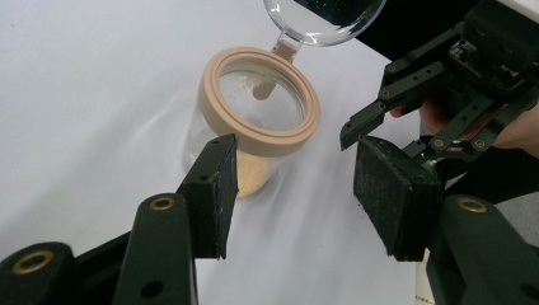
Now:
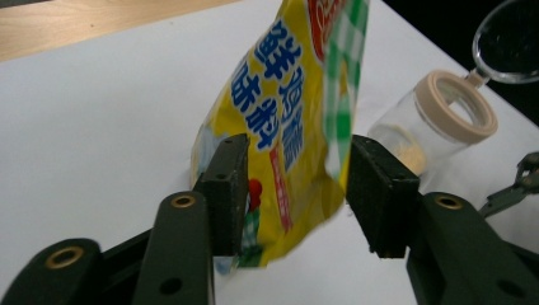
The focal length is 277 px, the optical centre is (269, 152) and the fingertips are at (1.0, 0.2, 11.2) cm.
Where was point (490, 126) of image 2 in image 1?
[308, 121]
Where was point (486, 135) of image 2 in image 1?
[303, 139]
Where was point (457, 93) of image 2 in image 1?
[271, 73]
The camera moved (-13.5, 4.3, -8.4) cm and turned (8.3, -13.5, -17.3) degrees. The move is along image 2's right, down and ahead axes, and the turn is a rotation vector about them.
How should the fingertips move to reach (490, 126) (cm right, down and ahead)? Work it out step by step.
Same point in image 1: (308, 121)
Lens distortion: small
Corrected for the turn = (308, 121) rotated by (-8.3, 13.5, 17.3) degrees = (379, 184)
Shift in x = 379 − 490 = -111 px
Pixels from centre = 379 − 269 = 110 px
Depth = (focal length × move right − pixels from centre × move ahead) ÷ shift = (277 × (-13.5) − 110 × (-8.4)) ÷ (-111) = (-3739.5 − (-924)) ÷ (-111) = -2815.5 ÷ (-111) = 25.4 cm
Right of the camera ≈ 20.5 cm
Down from the camera ≈ -2.4 cm
Offset = (right, down, depth) − fingertips = (20.5, -2.4, 25.4) − (1.0, 0.2, 11.2) = (19.5, -2.6, 14.2) cm
Between the fingers? no
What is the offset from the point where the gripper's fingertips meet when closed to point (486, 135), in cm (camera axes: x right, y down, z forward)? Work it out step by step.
Same point in image 1: (303, 139)
Lens distortion: small
Corrected for the turn = (303, 139) rotated by (-8.3, 13.5, 17.3) degrees = (368, 201)
Shift in x = 368 − 486 = -118 px
Pixels from centre = 368 − 269 = 99 px
Depth = (focal length × move right − pixels from centre × move ahead) ÷ shift = (277 × (-13.5) − 99 × (-8.4)) ÷ (-118) = (-3739.5 − (-831.6)) ÷ (-118) = -2907.9 ÷ (-118) = 24.6 cm
Right of the camera ≈ 19.5 cm
Down from the camera ≈ -1.6 cm
Offset = (right, down, depth) − fingertips = (19.5, -1.6, 24.6) − (1.0, 0.2, 11.2) = (18.5, -1.8, 13.4) cm
Between the fingers? no
